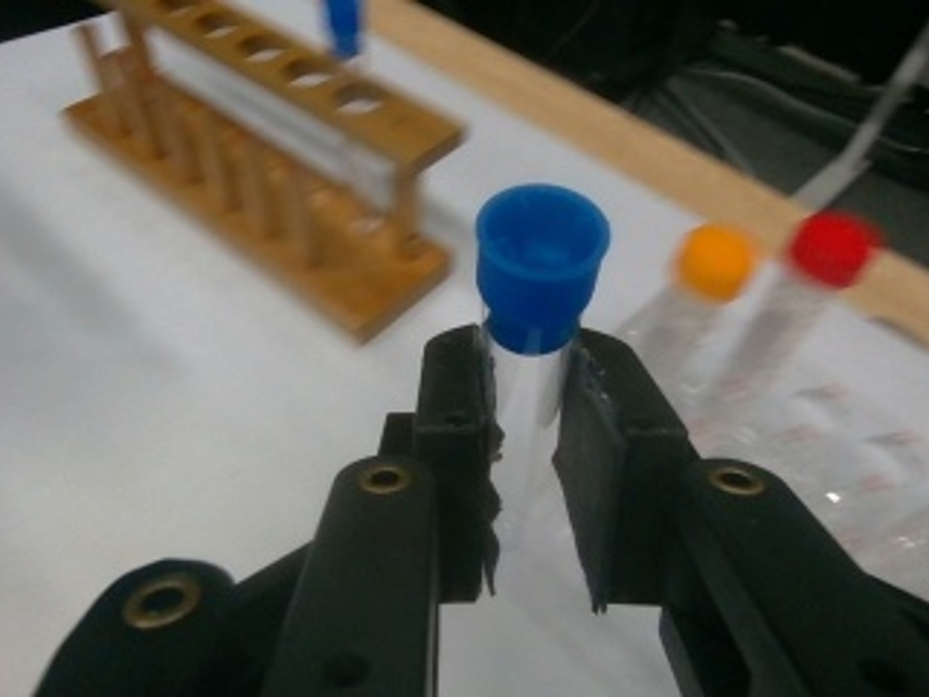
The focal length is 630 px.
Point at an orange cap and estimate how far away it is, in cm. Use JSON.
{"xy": [715, 259], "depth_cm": 16.7}
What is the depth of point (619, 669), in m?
0.214
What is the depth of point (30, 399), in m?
0.258
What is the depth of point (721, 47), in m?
1.910
